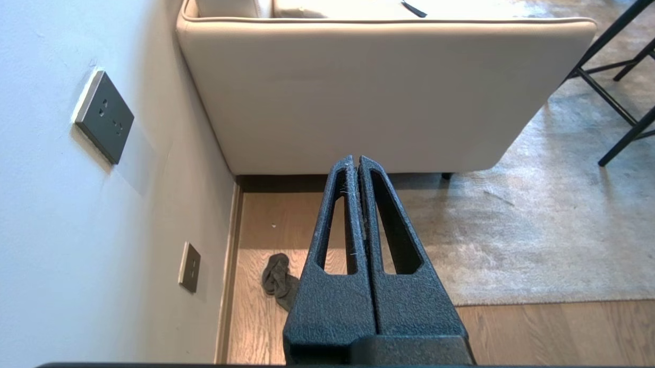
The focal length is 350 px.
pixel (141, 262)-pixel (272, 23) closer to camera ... pixel (141, 262)
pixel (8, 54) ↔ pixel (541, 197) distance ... 55.4 in
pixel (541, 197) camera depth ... 48.6 in
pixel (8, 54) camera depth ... 11.5 in
